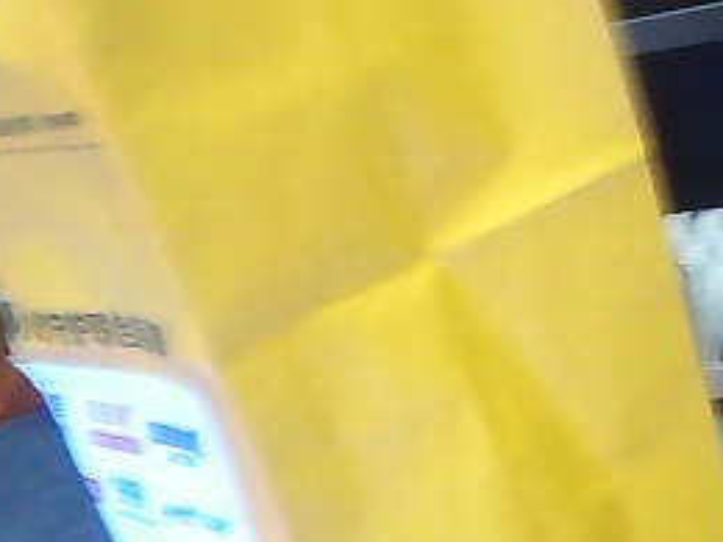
1. Camera-to-point at (x=412, y=323) range? I need it in inches. Tell me briefly.
The scene depth at the point at (x=412, y=323) is 9.4 inches.
2. Given 6 inches, is the point at (x=677, y=426) nearer the camera than that?
no
3. In this picture, how far from the camera is the point at (x=627, y=215)? I need it in inches. Use a full sentence.
In camera coordinates, the point at (x=627, y=215) has a depth of 9.9 inches.
4. As seen in the photo, which lies farther from the camera: the point at (x=154, y=540) or the point at (x=499, y=62)? Use a full sentence.
For the point at (x=154, y=540) versus the point at (x=499, y=62), the deeper object is the point at (x=154, y=540).
5. How far does the point at (x=549, y=521) lie from the point of view of this shot? I need it in inches. Use a full sentence.
The range from the camera to the point at (x=549, y=521) is 9.9 inches.
6. how far away is the point at (x=412, y=323) from the point at (x=499, y=62)
I need it in inches. Use a full sentence.
The point at (x=499, y=62) and the point at (x=412, y=323) are 2.0 inches apart.
7. How far does the camera sit from the point at (x=629, y=184)? I need it in inches. Use a full sentence.
Measured from the camera, the point at (x=629, y=184) is 9.9 inches away.
